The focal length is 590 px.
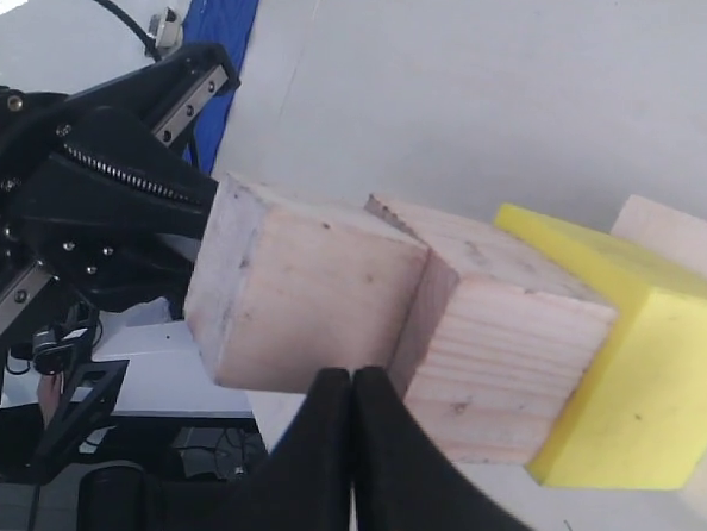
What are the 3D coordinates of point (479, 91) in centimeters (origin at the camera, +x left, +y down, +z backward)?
(-9.5, -13.2, -44.3)

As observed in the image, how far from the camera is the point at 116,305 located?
239 millimetres

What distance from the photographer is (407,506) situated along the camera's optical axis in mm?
71

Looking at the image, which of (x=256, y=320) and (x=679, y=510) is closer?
(x=256, y=320)

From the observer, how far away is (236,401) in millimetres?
1541

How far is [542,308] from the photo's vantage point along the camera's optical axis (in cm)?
13.6

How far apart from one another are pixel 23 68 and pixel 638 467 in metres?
2.198

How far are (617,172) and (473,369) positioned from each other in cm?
23.4

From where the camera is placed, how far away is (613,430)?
0.164 metres

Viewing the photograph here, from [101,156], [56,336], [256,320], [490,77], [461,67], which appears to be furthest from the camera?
[56,336]

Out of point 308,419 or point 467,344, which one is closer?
point 308,419

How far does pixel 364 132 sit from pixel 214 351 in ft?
1.608

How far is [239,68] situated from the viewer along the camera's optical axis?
3.496 feet

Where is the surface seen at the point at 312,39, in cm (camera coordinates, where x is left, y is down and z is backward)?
(5.4, -29.9, -77.0)

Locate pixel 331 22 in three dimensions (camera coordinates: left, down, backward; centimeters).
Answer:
(2.7, -30.3, -72.5)

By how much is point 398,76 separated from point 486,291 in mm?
466

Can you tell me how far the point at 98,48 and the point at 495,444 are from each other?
2187 millimetres

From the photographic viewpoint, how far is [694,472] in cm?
18.7

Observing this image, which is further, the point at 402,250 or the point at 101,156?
the point at 101,156

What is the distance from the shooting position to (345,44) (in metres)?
0.672

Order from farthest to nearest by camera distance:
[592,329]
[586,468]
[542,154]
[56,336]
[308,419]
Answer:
[56,336] → [542,154] → [586,468] → [592,329] → [308,419]

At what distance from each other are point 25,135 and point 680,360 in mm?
227

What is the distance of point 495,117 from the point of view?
1.381ft
